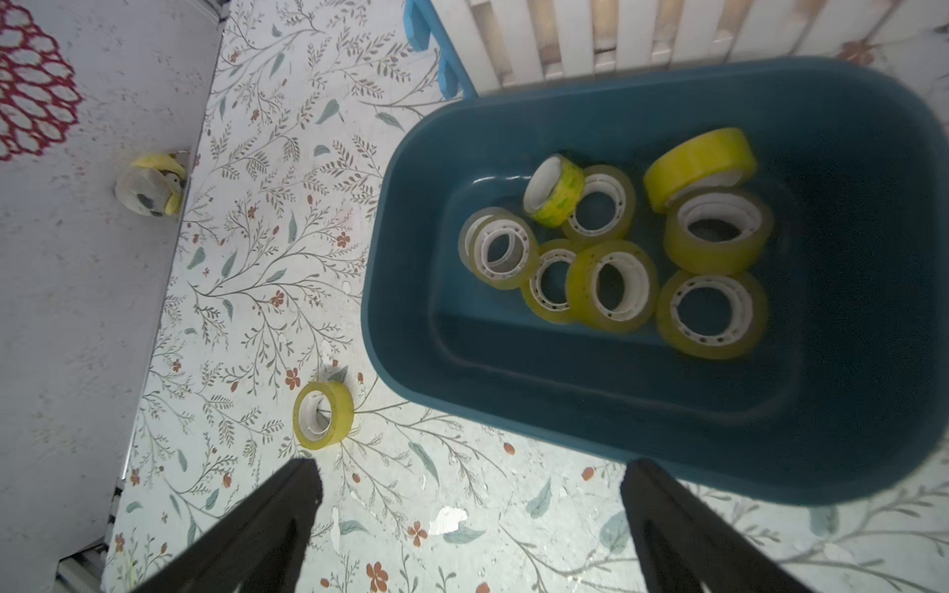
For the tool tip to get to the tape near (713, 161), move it 0.116 m to the right, 0.068 m up and 0.107 m forward.
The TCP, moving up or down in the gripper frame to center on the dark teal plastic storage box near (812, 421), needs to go 0.029 m down.
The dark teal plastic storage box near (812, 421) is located 0.165 m from the end effector's fingertips.
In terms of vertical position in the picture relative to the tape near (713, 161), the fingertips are further down.
